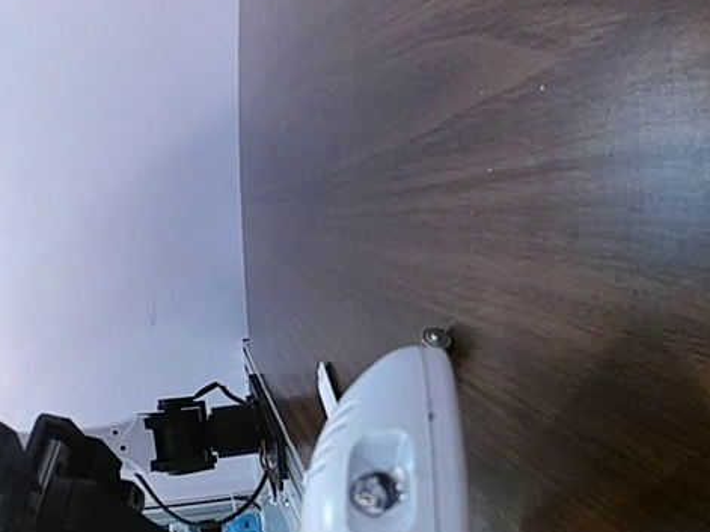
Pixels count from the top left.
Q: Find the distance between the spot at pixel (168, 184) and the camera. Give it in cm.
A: 69.8 centimeters.
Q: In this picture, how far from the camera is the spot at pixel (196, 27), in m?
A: 0.680 meters.
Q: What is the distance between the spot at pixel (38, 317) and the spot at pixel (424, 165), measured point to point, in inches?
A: 28.2 inches.
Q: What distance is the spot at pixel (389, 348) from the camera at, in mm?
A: 215 millimeters.
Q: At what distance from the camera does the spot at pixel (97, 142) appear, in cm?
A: 66.0 centimeters.
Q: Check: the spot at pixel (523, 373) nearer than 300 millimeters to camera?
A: Yes.
